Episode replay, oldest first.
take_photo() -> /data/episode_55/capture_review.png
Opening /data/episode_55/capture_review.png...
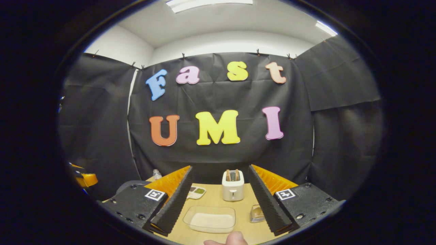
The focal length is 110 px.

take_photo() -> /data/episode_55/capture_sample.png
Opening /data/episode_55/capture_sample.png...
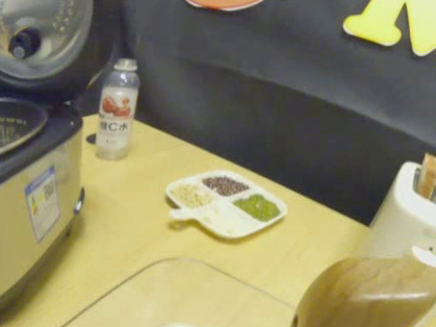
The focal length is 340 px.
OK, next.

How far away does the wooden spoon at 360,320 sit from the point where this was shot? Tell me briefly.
It's 6.7 cm away.
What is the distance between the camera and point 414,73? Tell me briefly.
About 54.2 cm.
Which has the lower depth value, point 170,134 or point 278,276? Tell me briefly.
Point 278,276 is closest.
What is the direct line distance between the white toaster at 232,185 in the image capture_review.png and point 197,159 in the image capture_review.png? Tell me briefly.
About 43.7 cm apart.
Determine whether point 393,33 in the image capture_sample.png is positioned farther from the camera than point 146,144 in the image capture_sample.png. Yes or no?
no
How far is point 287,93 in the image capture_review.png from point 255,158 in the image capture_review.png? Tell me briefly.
~74.4 cm
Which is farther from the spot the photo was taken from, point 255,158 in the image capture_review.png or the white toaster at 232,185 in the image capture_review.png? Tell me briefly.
point 255,158 in the image capture_review.png
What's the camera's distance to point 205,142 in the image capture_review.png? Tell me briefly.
About 88.0 cm from the camera.
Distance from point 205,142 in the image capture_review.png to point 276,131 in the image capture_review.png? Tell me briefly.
approx 60.4 cm
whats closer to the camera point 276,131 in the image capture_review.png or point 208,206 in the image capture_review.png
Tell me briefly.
Point 208,206 in the image capture_review.png, I think.
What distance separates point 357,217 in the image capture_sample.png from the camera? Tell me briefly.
It's 63.5 cm away.
